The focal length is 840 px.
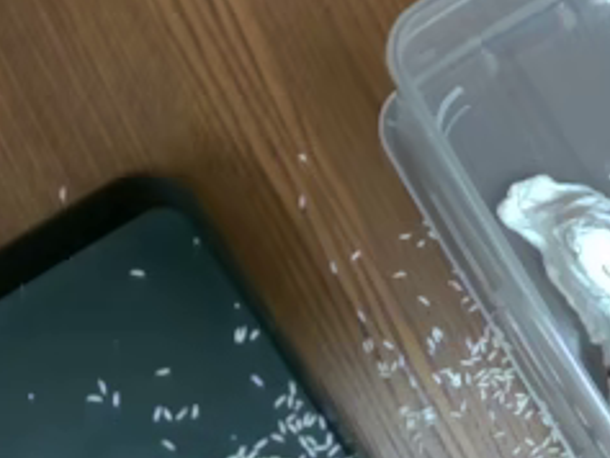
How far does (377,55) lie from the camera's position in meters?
0.423

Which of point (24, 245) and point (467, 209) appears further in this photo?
point (24, 245)

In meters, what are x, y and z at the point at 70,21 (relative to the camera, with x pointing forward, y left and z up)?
(0.427, 0.103, 0.094)

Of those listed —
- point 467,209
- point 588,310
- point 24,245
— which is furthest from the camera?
point 24,245

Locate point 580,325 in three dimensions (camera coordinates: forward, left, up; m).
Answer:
(0.390, -0.134, -0.046)

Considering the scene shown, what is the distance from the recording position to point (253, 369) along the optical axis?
0.404 metres

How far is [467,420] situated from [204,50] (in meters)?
0.218

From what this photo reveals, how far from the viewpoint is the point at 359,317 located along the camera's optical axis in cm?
40.9

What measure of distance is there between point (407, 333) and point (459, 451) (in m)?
0.064

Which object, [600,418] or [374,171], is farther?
[374,171]

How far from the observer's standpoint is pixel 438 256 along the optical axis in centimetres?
41.1

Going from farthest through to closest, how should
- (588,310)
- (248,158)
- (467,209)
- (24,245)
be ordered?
(248,158), (24,245), (588,310), (467,209)

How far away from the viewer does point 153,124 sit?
0.421 meters

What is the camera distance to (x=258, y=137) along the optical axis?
1.376 feet

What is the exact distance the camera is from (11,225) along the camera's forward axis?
1.370ft

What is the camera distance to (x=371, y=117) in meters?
0.419

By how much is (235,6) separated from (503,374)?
0.220 m

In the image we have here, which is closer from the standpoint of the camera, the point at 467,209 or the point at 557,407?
the point at 467,209

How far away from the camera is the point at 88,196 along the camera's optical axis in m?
0.399

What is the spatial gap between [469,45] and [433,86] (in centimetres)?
2.8

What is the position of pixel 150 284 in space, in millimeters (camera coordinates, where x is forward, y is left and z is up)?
(409, 68, -27)

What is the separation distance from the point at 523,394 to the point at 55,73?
0.268 m

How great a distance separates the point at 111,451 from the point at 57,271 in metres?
0.086
